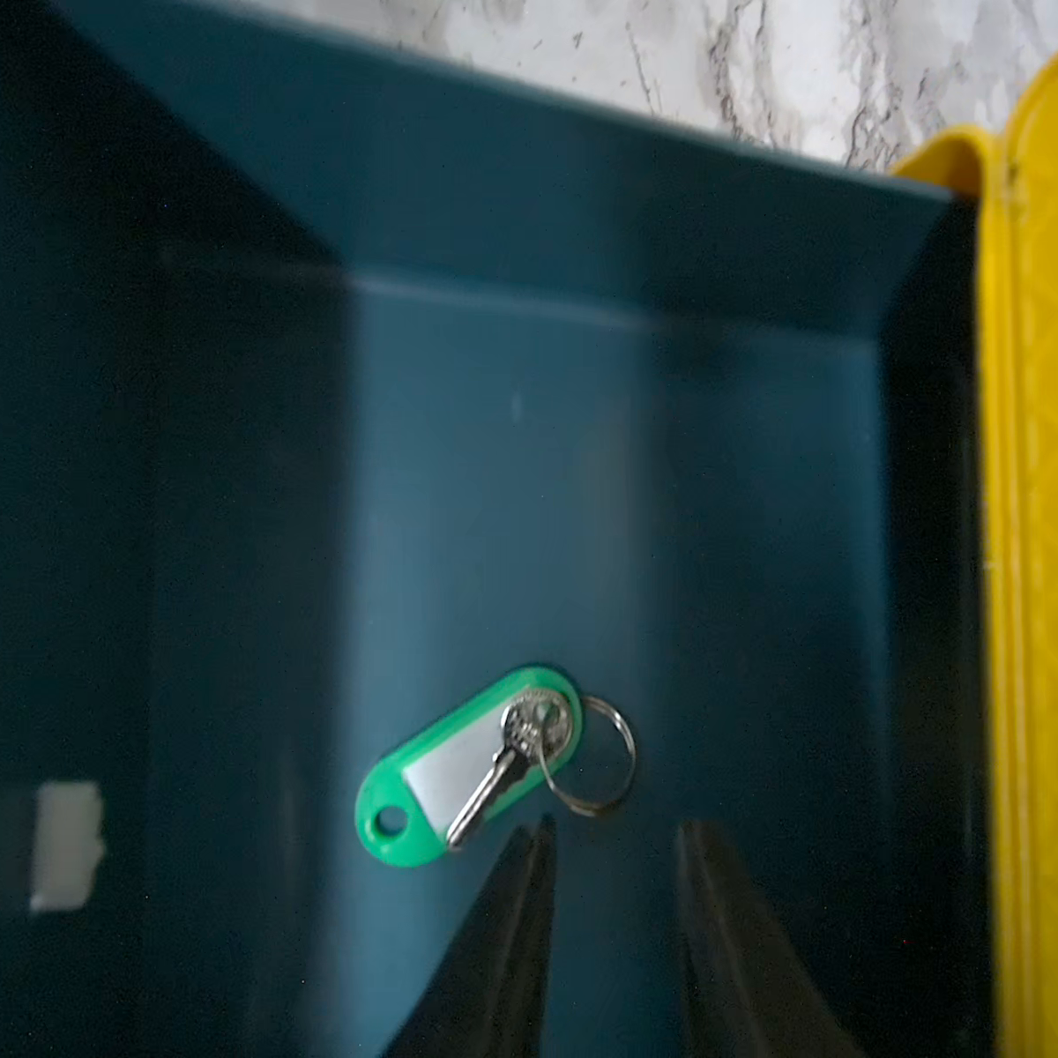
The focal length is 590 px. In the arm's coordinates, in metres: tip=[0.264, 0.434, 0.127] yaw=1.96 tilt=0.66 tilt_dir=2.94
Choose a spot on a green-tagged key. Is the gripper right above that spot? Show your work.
Green-tagged key: pixel (463, 769)
Going straight down, the gripper lands at: (542, 793)
Gap right in the image ≈ -0.017 m
Gap up in the image ≈ 0.006 m
Image right, in the arm's axes = (cos(yaw), sin(yaw)) = (cos(1.96), sin(1.96)) = (-0.379, 0.925)
Image up, in the arm's axes = (-sin(yaw), cos(yaw)) = (-0.925, -0.379)
Move = gap right × image right + gap up × image up = -0.017 × (-0.379, 0.925) + 0.006 × (-0.925, -0.379) = (0.001, -0.018) m
New position = tip + move = (0.264, 0.434) + (0.001, -0.018) = (0.265, 0.416) m
Distance to move = √(0.001² + (-0.018)²) = 0.018 m
Lined up (within 0.02 m)? 0.018 < 0.02, so yes
